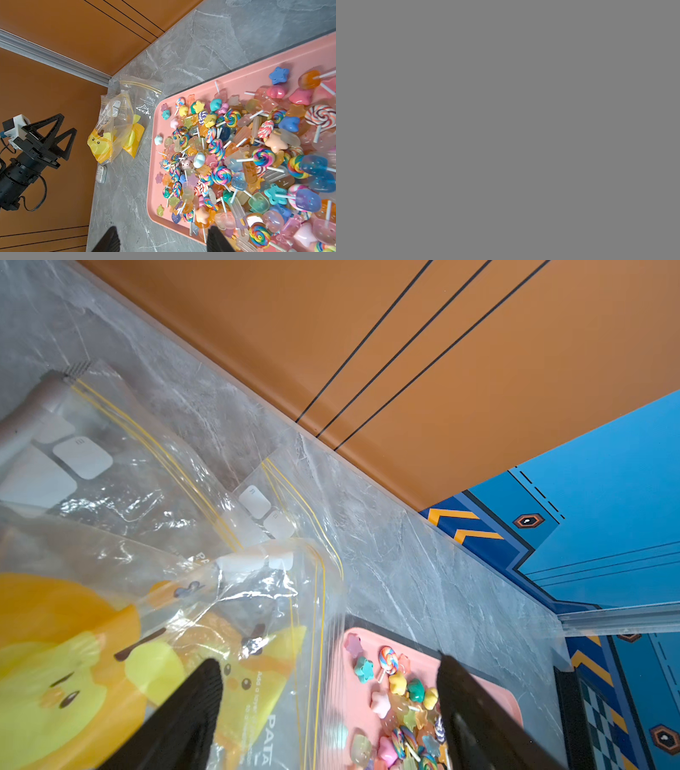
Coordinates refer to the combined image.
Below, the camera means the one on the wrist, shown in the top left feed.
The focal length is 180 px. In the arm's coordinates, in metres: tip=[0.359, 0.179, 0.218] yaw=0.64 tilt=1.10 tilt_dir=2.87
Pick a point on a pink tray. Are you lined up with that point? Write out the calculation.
Pink tray: at (304, 59)
Going straight down, the gripper lands at: (281, 216)
Offset right in the image ~ 0.053 m
Offset up in the image ~ 0.182 m
Image right, in the arm's axes = (cos(yaw), sin(yaw)) = (cos(0.64), sin(0.64)) = (0.802, 0.597)
Image up, in the arm's axes = (-sin(yaw), cos(yaw)) = (-0.597, 0.802)
Move = offset right * image right + offset up * image up = 0.053 * (0.802, 0.597) + 0.182 * (-0.597, 0.802) = (-0.066, 0.178) m
Target = tip + move = (0.359, 0.179) + (-0.066, 0.178) = (0.293, 0.357) m
Distance to move = sqrt((-0.066)**2 + 0.178**2) = 0.190 m
Lined up (within 0.02 m)? 0.190 >= 0.02, so no
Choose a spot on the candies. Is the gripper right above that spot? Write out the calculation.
Candies: at (270, 159)
Going straight down, the gripper lands at: (281, 216)
Offset right in the image ~ 0.004 m
Offset up in the image ~ 0.061 m
Image right, in the arm's axes = (cos(yaw), sin(yaw)) = (cos(0.64), sin(0.64)) = (0.802, 0.597)
Image up, in the arm's axes = (-sin(yaw), cos(yaw)) = (-0.597, 0.802)
Move = offset right * image right + offset up * image up = 0.004 * (0.802, 0.597) + 0.061 * (-0.597, 0.802) = (-0.033, 0.051) m
Target = tip + move = (0.359, 0.179) + (-0.033, 0.051) = (0.326, 0.230) m
Distance to move = sqrt((-0.033)**2 + 0.051**2) = 0.061 m
Lined up (within 0.02 m)? 0.061 >= 0.02, so no
